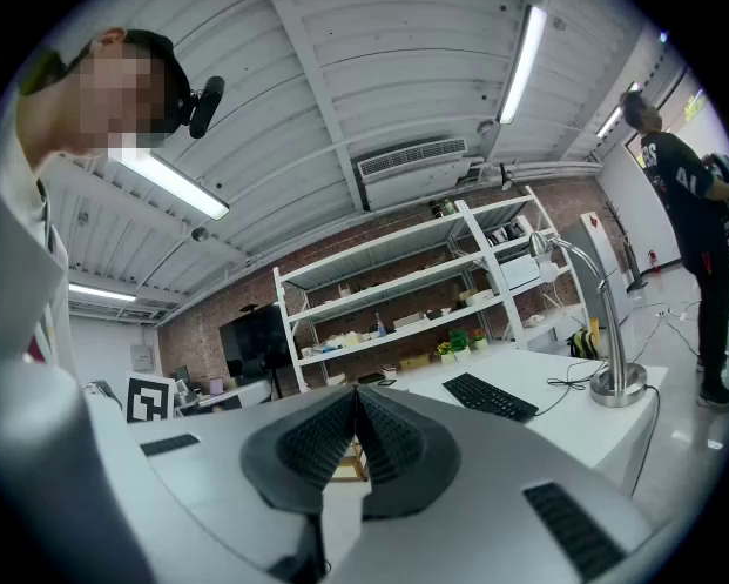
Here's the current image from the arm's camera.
The straight-line distance between the keyboard at pixel (488, 397) and the spot at pixel (331, 170) is 2.38 m.
From the viewpoint of this photo, the keyboard at pixel (488, 397) is 0.45 m away.
For the spot at pixel (331, 170) versus the spot at pixel (234, 288), the deeper object is the spot at pixel (234, 288).
The z-distance from the camera to the spot at pixel (306, 207) is 2.28 m.
The camera is separated from the spot at pixel (375, 315) by 2.14 m.
